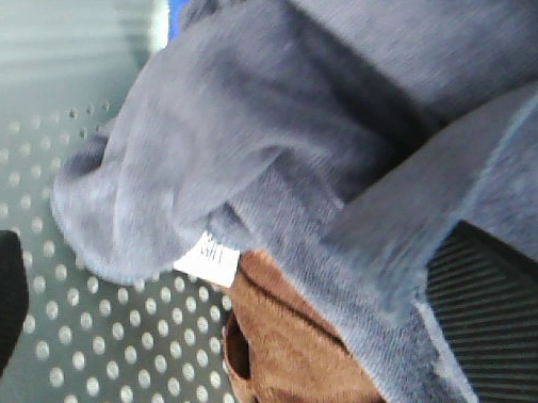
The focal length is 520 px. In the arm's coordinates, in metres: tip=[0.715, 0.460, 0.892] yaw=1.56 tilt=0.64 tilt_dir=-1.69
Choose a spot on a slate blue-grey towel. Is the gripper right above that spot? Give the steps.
Slate blue-grey towel: at (311, 106)
Spot straight below the gripper: (330, 182)
Error right in the image ≈ -0.007 m
Error up in the image ≈ 0.024 m
Image right, in the arm's axes = (cos(yaw), sin(yaw)) = (cos(1.56), sin(1.56)) = (0.011, 1.000)
Image up, in the arm's axes = (-sin(yaw), cos(yaw)) = (-1.000, 0.011)
Move = error right × image right + error up × image up = -0.007 × (0.011, 1.000) + 0.024 × (-1.000, 0.011) = (-0.024, -0.007) m
Target = tip + move = (0.715, 0.460) + (-0.024, -0.007) = (0.691, 0.453) m
Distance to move = √((-0.024)² + (-0.007)²) = 0.025 m
Lined up (within 0.02 m)? 0.025 ≥ 0.02, so no
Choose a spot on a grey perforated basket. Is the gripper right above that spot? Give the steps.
Grey perforated basket: at (13, 51)
Spot straight below the gripper: (330, 182)
Error right in the image ≈ -0.160 m
Error up in the image ≈ 0.023 m
Image right, in the arm's axes = (cos(yaw), sin(yaw)) = (cos(1.56), sin(1.56)) = (0.011, 1.000)
Image up, in the arm's axes = (-sin(yaw), cos(yaw)) = (-1.000, 0.011)
Move = error right × image right + error up × image up = -0.160 × (0.011, 1.000) + 0.023 × (-1.000, 0.011) = (-0.025, -0.160) m
Target = tip + move = (0.715, 0.460) + (-0.025, -0.160) = (0.690, 0.300) m
Distance to move = √((-0.025)² + (-0.160)²) = 0.162 m
Lined up (within 0.02 m)? 0.162 ≥ 0.02, so no
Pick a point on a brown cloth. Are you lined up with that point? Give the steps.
Brown cloth: at (289, 351)
Spot straight below the gripper: (330, 182)
Error right in the image ≈ -0.020 m
Error up in the image ≈ -0.088 m
Image right, in the arm's axes = (cos(yaw), sin(yaw)) = (cos(1.56), sin(1.56)) = (0.011, 1.000)
Image up, in the arm's axes = (-sin(yaw), cos(yaw)) = (-1.000, 0.011)
Move = error right × image right + error up × image up = -0.020 × (0.011, 1.000) + (-0.088) × (-1.000, 0.011) = (0.088, -0.021) m
Target = tip + move = (0.715, 0.460) + (0.088, -0.021) = (0.803, 0.439) m
Distance to move = √(0.088² + (-0.021)²) = 0.090 m
Lined up (within 0.02 m)? 0.090 ≥ 0.02, so no
